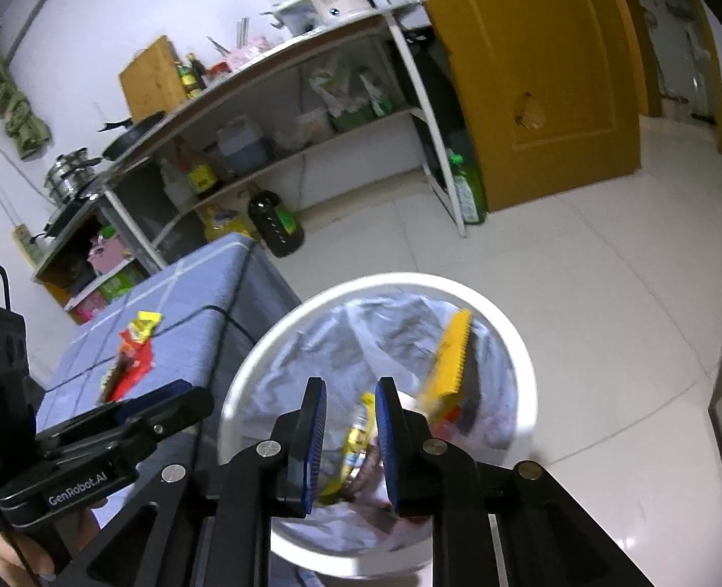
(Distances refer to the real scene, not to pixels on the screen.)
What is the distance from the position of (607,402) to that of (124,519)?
2.239 ft

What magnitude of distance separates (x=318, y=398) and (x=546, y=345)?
25.47 inches

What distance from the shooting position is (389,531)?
180 millimetres

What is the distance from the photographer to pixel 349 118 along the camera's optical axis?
37.40 inches

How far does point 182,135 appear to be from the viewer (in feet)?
3.248

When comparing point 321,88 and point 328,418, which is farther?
point 321,88

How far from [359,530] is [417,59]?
121.4cm

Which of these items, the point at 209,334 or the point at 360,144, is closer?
the point at 209,334

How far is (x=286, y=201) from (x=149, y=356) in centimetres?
110.3

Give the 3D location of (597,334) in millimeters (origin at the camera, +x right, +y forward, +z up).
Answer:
(529, 548, -82)

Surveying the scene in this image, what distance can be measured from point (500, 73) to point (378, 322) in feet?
2.897

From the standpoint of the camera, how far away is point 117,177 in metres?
0.805

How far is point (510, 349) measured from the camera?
0.619 feet

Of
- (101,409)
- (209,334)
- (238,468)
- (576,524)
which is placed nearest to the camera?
(576,524)

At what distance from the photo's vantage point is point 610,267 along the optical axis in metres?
0.650

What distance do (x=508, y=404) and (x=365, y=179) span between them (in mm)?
1238

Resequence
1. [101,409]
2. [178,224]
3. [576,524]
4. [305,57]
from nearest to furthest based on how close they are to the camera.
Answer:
[576,524] < [101,409] < [305,57] < [178,224]

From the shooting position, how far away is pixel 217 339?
0.309m

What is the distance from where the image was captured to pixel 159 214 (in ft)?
3.347

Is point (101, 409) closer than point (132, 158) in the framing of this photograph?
Yes

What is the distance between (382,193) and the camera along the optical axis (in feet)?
4.301

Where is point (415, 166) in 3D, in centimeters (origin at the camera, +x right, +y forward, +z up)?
(23.5, 125.2, 54.5)

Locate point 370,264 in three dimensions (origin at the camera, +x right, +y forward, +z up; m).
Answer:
(0.031, 1.039, 0.096)
